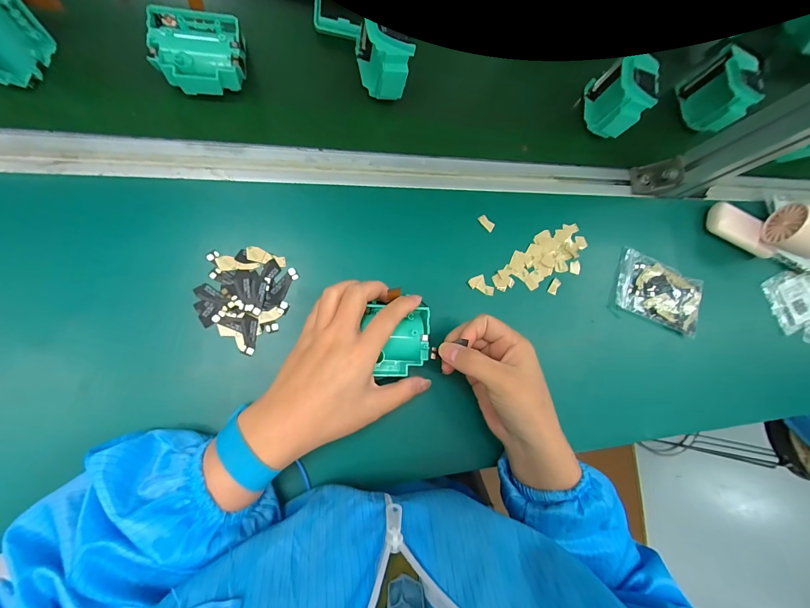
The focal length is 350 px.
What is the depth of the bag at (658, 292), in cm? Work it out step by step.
Edges: (618, 273), (699, 309)
Physical span ≈ 10.8 cm
Span in pixels = √((699 - 618)² + (309 - 273)²) = 89 px
Distance from the camera = focal length × physical span / span in pixels = 350 × 10.8 / 89 = 42.5 cm
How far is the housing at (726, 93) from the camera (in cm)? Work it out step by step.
Edges: (684, 123), (759, 60)
Physical span ≈ 12.6 cm
Span in pixels = √((759 - 684)² + (123 - 60)²) = 98 px
Distance from the camera = focal length × physical span / span in pixels = 350 × 12.6 / 98 = 45.0 cm
